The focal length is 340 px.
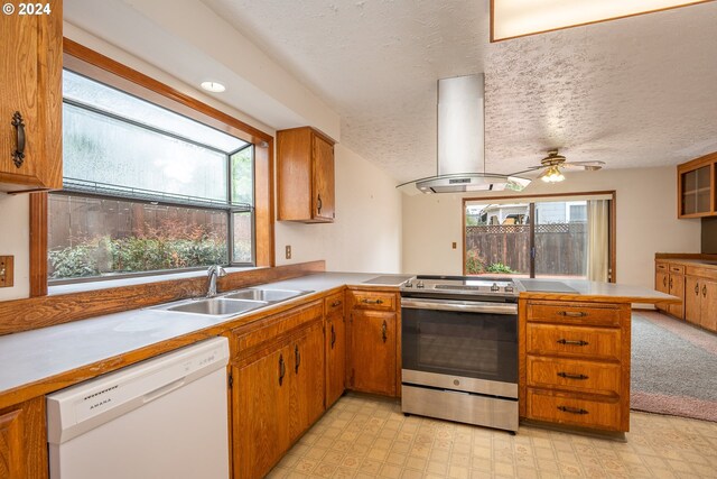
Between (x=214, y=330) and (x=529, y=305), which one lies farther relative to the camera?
(x=529, y=305)

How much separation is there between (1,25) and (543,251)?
6482 mm

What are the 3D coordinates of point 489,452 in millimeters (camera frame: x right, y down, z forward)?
(726, 1183, 1904)

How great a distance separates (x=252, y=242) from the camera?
2.68 metres

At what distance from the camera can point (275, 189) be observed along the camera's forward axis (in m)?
2.70

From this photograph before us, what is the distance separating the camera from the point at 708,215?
4387 millimetres

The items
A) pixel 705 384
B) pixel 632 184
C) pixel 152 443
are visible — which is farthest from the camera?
pixel 632 184

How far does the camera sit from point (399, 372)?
2.38m

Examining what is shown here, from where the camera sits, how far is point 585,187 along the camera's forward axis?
213 inches

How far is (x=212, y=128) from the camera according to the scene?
232 centimetres

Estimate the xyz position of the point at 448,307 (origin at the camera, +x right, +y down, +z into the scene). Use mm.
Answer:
(565, 428, 2146)

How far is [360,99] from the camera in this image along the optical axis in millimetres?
2656

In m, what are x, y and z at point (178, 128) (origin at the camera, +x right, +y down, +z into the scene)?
(-1.14, -0.70, 2.17)

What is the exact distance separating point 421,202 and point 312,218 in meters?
4.17

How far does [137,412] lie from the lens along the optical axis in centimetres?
100

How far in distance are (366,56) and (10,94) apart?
1.64 metres

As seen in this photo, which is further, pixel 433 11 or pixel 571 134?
pixel 571 134

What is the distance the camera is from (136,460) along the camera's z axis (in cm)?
99

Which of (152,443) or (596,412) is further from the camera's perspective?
(596,412)

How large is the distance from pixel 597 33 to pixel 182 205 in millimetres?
2575

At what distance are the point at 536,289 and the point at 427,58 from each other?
1.57 m

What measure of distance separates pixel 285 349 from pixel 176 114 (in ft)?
5.00

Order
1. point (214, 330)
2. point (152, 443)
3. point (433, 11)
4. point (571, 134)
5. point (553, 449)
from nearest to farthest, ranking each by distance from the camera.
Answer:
point (152, 443) → point (214, 330) → point (433, 11) → point (553, 449) → point (571, 134)
